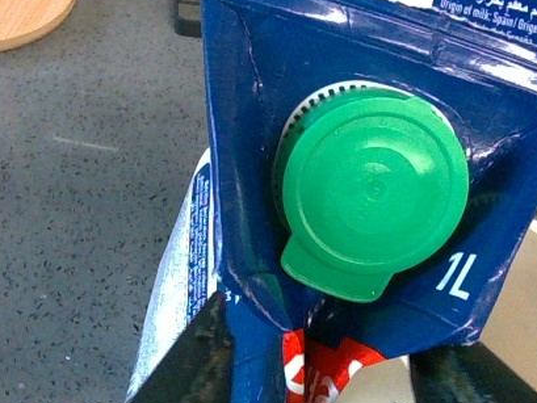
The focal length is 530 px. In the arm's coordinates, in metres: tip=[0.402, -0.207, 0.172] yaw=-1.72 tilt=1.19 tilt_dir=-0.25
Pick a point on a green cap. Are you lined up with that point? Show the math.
Green cap: pixel (373, 190)
Going straight down, the gripper lands at: (308, 298)
Error right in the picture: about 0.000 m
Error up in the picture: about 0.003 m
Picture right, in the arm's axes = (cos(yaw), sin(yaw)) = (cos(-1.72), sin(-1.72)) = (-0.149, -0.989)
Picture up, in the arm's axes = (-sin(yaw), cos(yaw)) = (0.989, -0.149)
Move = error right * picture right + error up * picture up = 0.000 * (-0.149, -0.989) + 0.003 * (0.989, -0.149) = (0.003, 0.000) m
Goal = tip + move = (0.402, -0.207) + (0.003, 0.000) = (0.405, -0.207) m
Distance to move = sqrt(0.003^2 + 0.000^2) = 0.003 m
Lined up (within 0.02 m)? 0.003 < 0.02, so yes
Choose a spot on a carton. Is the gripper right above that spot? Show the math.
Carton: pixel (368, 74)
Going straight down, the gripper lands at: (308, 298)
Error right in the picture: about -0.003 m
Error up in the picture: about 0.019 m
Picture right, in the arm's axes = (cos(yaw), sin(yaw)) = (cos(-1.72), sin(-1.72)) = (-0.149, -0.989)
Picture up, in the arm's axes = (-sin(yaw), cos(yaw)) = (0.989, -0.149)
Move = error right * picture right + error up * picture up = -0.003 * (-0.149, -0.989) + 0.019 * (0.989, -0.149) = (0.019, 0.000) m
Goal = tip + move = (0.402, -0.207) + (0.019, 0.000) = (0.421, -0.207) m
Distance to move = sqrt(0.019^2 + 0.000^2) = 0.019 m
Lined up (within 0.02 m)? 0.019 < 0.02, so yes
